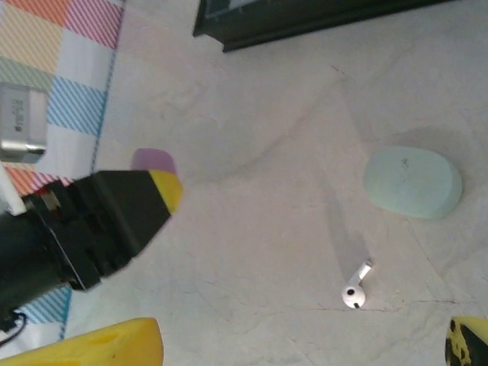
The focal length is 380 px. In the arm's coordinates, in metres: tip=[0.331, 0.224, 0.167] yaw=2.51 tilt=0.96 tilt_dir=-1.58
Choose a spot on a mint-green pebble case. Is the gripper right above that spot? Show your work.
Mint-green pebble case: pixel (413, 181)
Spot straight below the gripper: (485, 313)
Error right in the picture ~ -0.022 m
Error up in the picture ~ 0.076 m
Picture right, in the arm's axes = (cos(yaw), sin(yaw)) = (cos(2.51), sin(2.51)) = (-0.807, 0.590)
Picture up, in the arm's axes = (-sin(yaw), cos(yaw)) = (-0.590, -0.807)
Move = error right * picture right + error up * picture up = -0.022 * (-0.807, 0.590) + 0.076 * (-0.590, -0.807) = (-0.027, -0.074) m
Target = tip + move = (0.331, 0.224) + (-0.027, -0.074) = (0.304, 0.150) m
Length of the move = sqrt((-0.027)**2 + (-0.074)**2) = 0.079 m
Lined up (within 0.02 m)? 0.079 >= 0.02, so no
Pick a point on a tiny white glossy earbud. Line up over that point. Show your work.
Tiny white glossy earbud: pixel (354, 290)
Spot straight below the gripper: (485, 313)
Error right in the picture ~ -0.075 m
Error up in the picture ~ 0.014 m
Picture right, in the arm's axes = (cos(yaw), sin(yaw)) = (cos(2.51), sin(2.51)) = (-0.807, 0.590)
Picture up, in the arm's axes = (-sin(yaw), cos(yaw)) = (-0.590, -0.807)
Move = error right * picture right + error up * picture up = -0.075 * (-0.807, 0.590) + 0.014 * (-0.590, -0.807) = (0.052, -0.056) m
Target = tip + move = (0.331, 0.224) + (0.052, -0.056) = (0.383, 0.168) m
Length of the move = sqrt(0.052**2 + (-0.056)**2) = 0.076 m
Lined up to begin with (within 0.02 m)? 0.076 >= 0.02, so no
